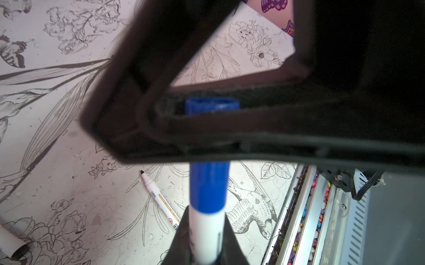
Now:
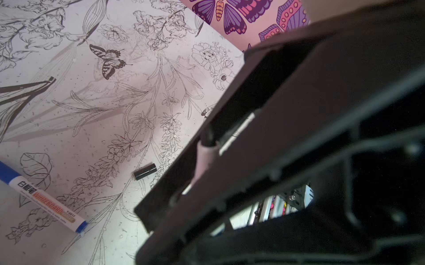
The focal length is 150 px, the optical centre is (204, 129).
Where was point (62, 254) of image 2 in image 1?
[126, 192]
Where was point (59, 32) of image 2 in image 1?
[116, 19]
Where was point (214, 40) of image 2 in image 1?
[251, 18]
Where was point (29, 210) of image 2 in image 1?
[102, 156]
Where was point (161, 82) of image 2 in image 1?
[201, 59]
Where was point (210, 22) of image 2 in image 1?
[246, 1]
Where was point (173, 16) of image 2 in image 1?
out of view
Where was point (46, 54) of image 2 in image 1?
[108, 37]
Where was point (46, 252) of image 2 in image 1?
[115, 188]
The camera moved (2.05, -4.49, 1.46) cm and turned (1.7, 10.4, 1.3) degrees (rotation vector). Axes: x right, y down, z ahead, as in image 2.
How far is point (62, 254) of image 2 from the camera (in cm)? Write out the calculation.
Same point in image 1: (126, 192)
Lens distortion: small, but non-square pixels can throw off triangulation
Depth by eye ≈ 18.1 cm
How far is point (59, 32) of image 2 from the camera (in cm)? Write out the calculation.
Same point in image 1: (116, 19)
Lens distortion: small, but non-square pixels can throw off triangulation
Depth by eye ≈ 30.2 cm
